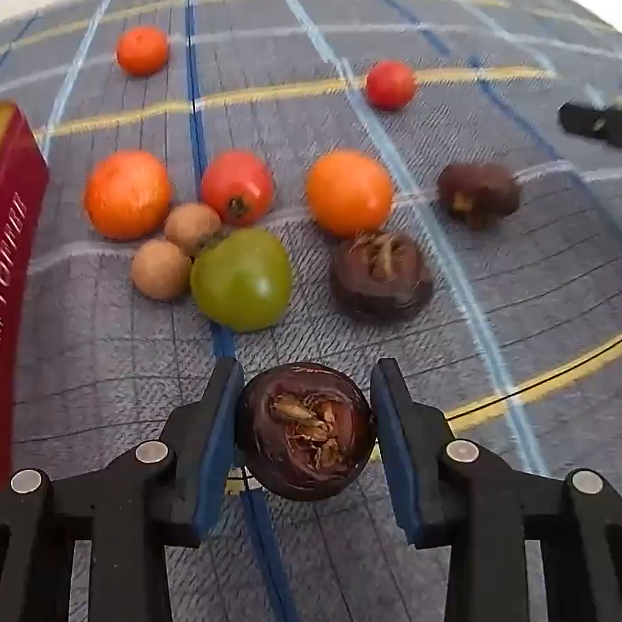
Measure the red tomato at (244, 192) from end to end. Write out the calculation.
Actual span ~ 3.3 cm
Edges: (211, 163), (266, 211)
Apparent span = sqrt((266 - 211)**2 + (211 - 163)**2) = 73 px
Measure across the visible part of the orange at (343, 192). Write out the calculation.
Actual span ~ 3.7 cm
Edges: (308, 203), (391, 179)
Apparent span = sqrt((391 - 308)**2 + (203 - 179)**2) = 86 px
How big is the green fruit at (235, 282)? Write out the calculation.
Actual span ~ 3.6 cm
Edges: (192, 291), (290, 271)
Apparent span = sqrt((290 - 192)**2 + (291 - 271)**2) = 100 px
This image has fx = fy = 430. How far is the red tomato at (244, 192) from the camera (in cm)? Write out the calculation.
Distance = focal length * actual span / apparent span = 430 * 3.3 / 73 = 19.4 cm
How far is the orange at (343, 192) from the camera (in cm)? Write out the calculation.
Distance = focal length * actual span / apparent span = 430 * 3.7 / 86 = 18.5 cm
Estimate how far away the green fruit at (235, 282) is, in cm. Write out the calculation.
Distance = focal length * actual span / apparent span = 430 * 3.6 / 100 = 15.5 cm
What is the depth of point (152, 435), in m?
0.133
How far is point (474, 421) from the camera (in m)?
0.144
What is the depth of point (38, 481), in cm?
6.2
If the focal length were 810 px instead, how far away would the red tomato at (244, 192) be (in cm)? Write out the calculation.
Distance = focal length * actual span / apparent span = 810 * 3.3 / 73 = 36.6 cm
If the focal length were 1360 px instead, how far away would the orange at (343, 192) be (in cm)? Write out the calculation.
Distance = focal length * actual span / apparent span = 1360 * 3.7 / 86 = 58.5 cm
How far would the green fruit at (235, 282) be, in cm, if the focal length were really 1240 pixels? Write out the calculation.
Distance = focal length * actual span / apparent span = 1240 * 3.6 / 100 = 44.6 cm
